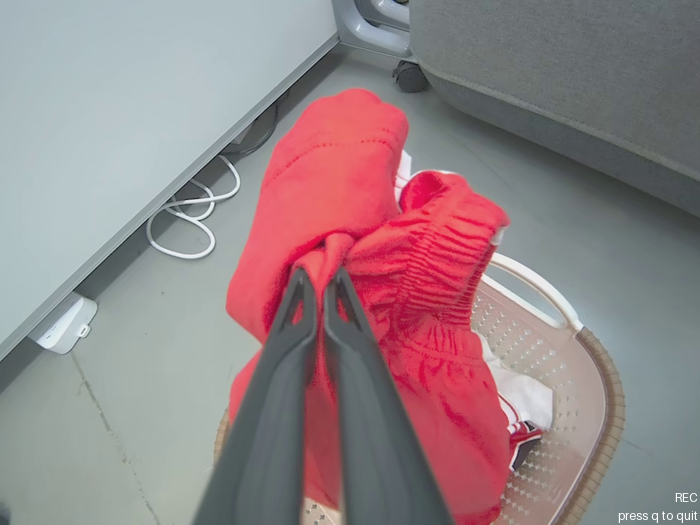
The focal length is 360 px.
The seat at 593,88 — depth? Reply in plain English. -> About 35.8 centimeters from the camera.
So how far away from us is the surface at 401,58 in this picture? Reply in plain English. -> I'd estimate 60.8 centimeters.
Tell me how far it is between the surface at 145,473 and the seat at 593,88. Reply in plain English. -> Somewhere around 67.5 centimeters.
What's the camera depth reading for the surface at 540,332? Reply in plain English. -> It's roughly 31.4 centimeters from the lens.
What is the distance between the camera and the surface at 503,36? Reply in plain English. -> Somewhere near 38.1 centimeters.
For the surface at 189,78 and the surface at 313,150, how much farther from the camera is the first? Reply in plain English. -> by 36.5 centimeters
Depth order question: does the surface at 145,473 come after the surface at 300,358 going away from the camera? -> yes
